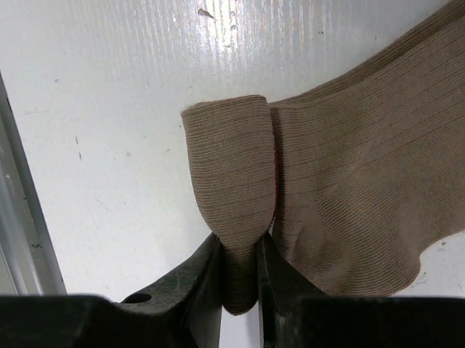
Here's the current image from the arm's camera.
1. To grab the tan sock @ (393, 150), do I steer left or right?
Hmm, right.
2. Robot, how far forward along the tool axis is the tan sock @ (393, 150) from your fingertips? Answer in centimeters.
About 1.8 cm.
